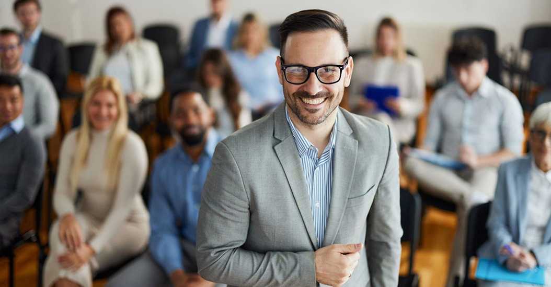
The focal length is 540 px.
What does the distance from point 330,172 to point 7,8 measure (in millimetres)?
7497

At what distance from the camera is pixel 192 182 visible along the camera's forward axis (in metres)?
2.72

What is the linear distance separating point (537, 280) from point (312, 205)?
4.21ft

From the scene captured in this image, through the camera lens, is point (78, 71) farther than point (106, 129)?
Yes

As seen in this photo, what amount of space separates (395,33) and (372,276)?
10.6 feet

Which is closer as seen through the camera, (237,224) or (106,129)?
(237,224)

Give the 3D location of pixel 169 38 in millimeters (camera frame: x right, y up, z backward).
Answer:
(-1400, 1379, -7094)

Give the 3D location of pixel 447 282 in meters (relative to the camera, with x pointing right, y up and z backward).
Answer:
(0.90, -0.73, -2.83)

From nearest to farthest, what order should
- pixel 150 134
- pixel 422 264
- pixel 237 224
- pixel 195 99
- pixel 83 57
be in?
pixel 237 224 → pixel 195 99 → pixel 422 264 → pixel 150 134 → pixel 83 57

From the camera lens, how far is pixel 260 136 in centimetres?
141

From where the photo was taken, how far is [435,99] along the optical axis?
3889 mm

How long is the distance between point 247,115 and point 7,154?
5.66 feet

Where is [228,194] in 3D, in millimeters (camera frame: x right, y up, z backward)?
(-120, -132, -1381)

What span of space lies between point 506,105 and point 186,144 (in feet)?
7.13

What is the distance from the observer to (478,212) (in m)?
2.56

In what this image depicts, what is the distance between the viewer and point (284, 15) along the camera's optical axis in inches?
291

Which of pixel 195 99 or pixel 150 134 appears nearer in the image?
pixel 195 99

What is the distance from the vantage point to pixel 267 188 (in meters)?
1.40

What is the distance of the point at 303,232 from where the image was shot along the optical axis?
144cm

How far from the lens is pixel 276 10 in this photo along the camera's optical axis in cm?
739

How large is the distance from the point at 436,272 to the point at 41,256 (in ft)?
7.76

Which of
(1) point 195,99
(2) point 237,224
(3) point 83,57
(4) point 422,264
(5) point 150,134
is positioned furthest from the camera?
(3) point 83,57

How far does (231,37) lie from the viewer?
5840 mm
